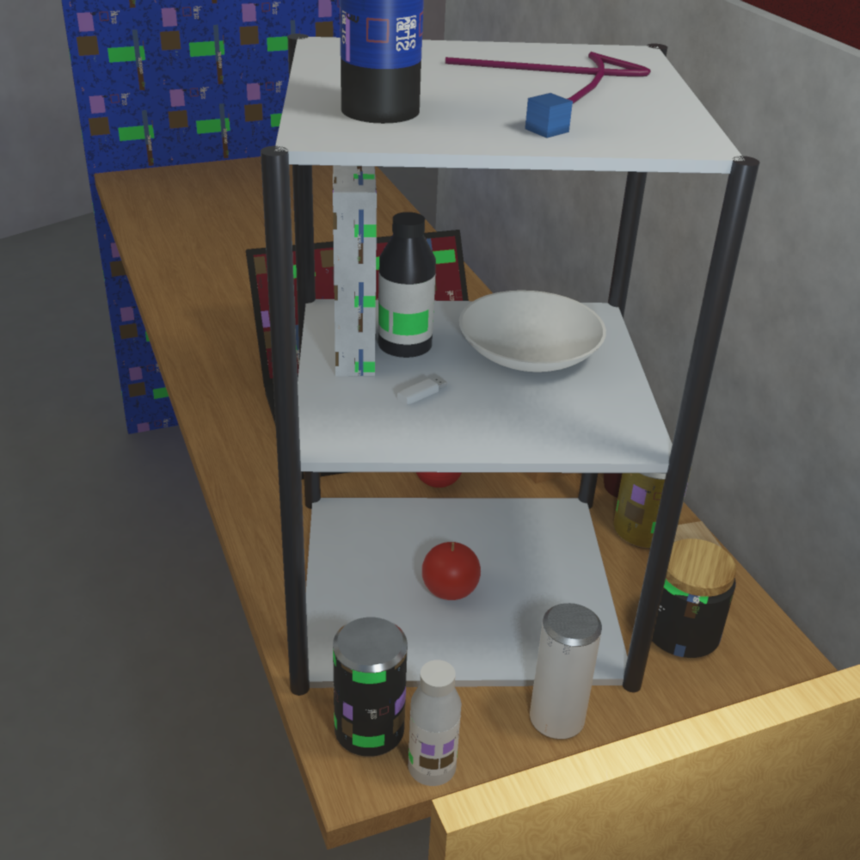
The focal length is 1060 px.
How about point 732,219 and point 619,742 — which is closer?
point 619,742

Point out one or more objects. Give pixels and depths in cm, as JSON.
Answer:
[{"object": "can", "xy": [369, 685], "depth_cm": 92.3}, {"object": "cube", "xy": [548, 114], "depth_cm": 76.4}]

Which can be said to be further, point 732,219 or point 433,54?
point 433,54

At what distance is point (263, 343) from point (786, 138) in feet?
2.380

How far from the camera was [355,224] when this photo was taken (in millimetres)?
911

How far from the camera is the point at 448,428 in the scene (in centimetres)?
93.6

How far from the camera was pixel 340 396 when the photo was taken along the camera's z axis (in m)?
0.971

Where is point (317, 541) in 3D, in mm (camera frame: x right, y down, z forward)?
(-128, 127, 1212)

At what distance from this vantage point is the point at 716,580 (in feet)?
3.436

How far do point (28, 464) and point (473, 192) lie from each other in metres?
1.134

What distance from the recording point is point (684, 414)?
87.0cm

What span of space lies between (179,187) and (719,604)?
55.54 inches

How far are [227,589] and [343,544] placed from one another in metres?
0.900

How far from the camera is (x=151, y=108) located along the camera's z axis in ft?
6.751

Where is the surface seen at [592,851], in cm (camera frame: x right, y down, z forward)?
(9.0, 23.2, 58.6)

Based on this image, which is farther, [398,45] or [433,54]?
[433,54]

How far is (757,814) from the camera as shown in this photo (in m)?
0.636

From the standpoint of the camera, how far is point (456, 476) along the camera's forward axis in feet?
4.244
